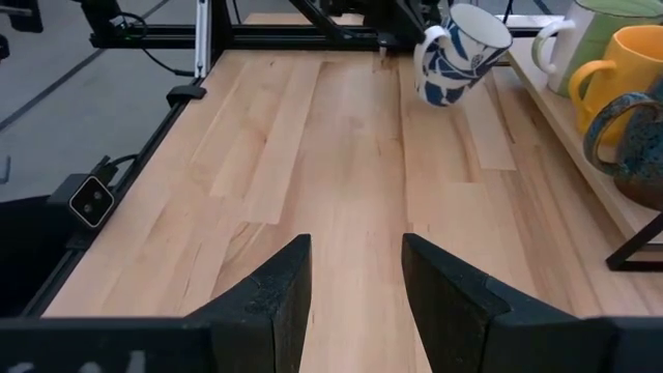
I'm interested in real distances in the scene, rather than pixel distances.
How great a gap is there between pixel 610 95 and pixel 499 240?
185 millimetres

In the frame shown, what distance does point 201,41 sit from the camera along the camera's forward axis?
58.9 centimetres

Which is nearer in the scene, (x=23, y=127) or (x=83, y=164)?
(x=83, y=164)

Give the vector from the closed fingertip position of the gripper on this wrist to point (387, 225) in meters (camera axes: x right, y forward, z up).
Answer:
(0.052, 0.250, -0.021)

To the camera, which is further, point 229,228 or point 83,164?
point 83,164

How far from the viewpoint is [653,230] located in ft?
0.886

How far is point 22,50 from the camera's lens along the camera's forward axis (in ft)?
8.302

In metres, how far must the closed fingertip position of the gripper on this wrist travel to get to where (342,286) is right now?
0.217

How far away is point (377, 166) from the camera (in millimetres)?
422

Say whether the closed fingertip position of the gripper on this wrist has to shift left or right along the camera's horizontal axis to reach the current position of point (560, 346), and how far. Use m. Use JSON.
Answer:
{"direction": "right", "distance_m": 0.020}

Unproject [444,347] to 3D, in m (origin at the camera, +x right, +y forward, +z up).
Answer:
(0.026, 0.076, -0.036)

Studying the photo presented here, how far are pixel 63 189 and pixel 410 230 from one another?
358mm

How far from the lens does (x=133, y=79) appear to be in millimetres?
2210

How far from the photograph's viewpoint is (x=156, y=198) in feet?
1.297

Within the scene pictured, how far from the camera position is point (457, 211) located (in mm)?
369

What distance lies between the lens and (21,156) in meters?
1.705

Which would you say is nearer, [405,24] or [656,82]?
[656,82]

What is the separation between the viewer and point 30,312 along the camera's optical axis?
0.998 ft

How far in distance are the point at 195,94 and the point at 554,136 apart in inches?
21.01

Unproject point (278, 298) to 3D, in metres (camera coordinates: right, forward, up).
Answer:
(-0.010, 0.064, -0.021)

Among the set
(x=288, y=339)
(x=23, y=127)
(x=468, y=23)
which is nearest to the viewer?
(x=288, y=339)

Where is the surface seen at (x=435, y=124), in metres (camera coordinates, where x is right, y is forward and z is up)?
(0.152, 0.477, 0.090)

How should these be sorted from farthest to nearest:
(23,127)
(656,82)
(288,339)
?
(23,127) > (656,82) > (288,339)

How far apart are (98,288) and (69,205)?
0.282ft

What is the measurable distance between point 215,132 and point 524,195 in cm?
40.8

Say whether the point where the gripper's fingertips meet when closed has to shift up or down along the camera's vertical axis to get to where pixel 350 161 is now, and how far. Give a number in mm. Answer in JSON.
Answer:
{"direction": "up", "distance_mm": 53}

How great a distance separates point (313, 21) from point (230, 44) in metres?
0.173
